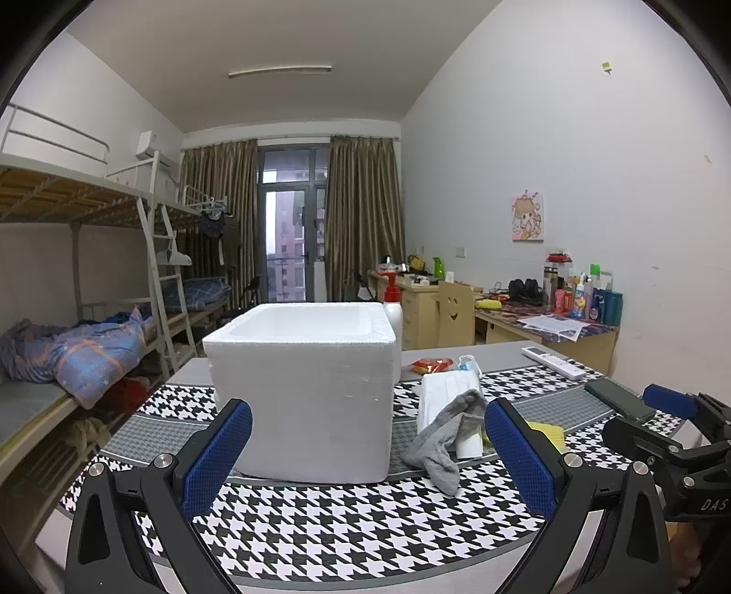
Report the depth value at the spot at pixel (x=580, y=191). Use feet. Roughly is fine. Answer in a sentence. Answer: Judging by eye, the spot at pixel (x=580, y=191) is 3 feet from the camera.
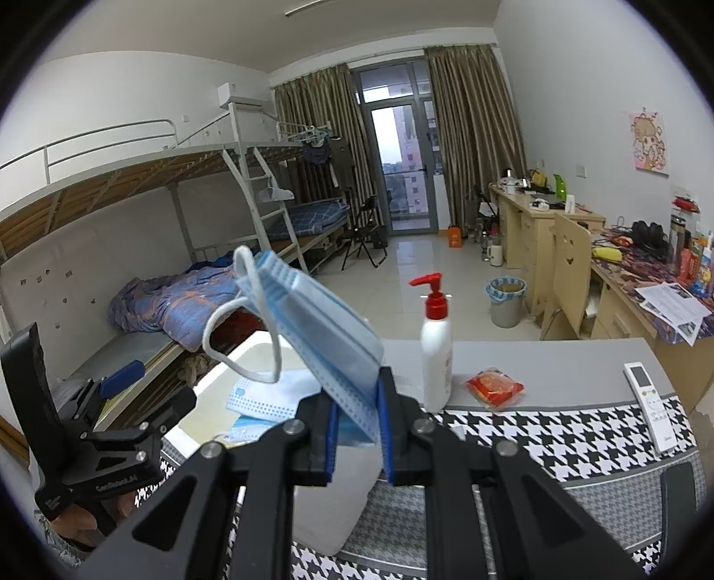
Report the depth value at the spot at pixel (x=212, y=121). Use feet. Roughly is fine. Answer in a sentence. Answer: Judging by eye, the spot at pixel (x=212, y=121) is 5 feet from the camera.
